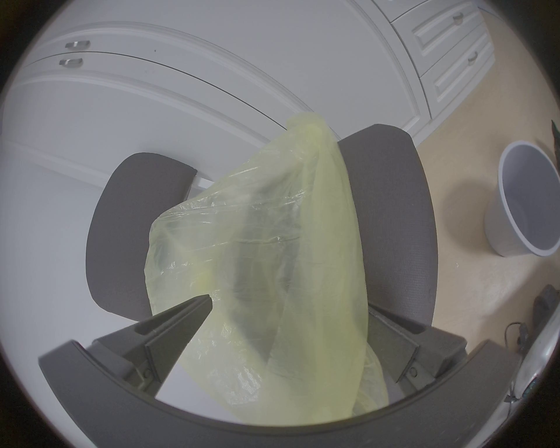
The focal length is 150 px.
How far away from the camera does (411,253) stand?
0.329ft

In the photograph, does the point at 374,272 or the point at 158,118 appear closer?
the point at 374,272

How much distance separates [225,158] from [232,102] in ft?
0.457

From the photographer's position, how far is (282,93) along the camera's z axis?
0.855ft

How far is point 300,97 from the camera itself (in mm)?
272

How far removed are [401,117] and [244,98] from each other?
456 millimetres

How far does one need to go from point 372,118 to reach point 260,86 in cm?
31.1

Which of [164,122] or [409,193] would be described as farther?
[164,122]

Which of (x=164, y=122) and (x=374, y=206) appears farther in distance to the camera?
(x=164, y=122)

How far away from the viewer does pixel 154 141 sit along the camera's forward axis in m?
0.267

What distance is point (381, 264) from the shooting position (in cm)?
11.9

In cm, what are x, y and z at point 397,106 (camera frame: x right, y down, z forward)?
(34.0, -34.2, 29.1)

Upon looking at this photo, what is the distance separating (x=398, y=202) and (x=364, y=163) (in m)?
0.065

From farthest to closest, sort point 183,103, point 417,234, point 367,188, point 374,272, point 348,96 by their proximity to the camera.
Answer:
point 348,96 > point 183,103 > point 367,188 > point 374,272 > point 417,234

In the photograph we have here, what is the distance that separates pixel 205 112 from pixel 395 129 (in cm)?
34.8

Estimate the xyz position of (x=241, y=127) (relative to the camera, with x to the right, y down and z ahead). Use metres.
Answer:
(-0.086, -0.224, 0.306)

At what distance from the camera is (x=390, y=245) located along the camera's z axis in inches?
4.59

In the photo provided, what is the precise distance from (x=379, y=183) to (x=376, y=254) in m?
0.073

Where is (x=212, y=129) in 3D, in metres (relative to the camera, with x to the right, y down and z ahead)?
(-0.152, -0.217, 0.293)

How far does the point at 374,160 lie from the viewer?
14.7cm

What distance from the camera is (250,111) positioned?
11.06 inches

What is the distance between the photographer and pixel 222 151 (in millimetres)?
343

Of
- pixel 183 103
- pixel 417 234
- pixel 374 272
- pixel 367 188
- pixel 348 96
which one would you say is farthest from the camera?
pixel 348 96
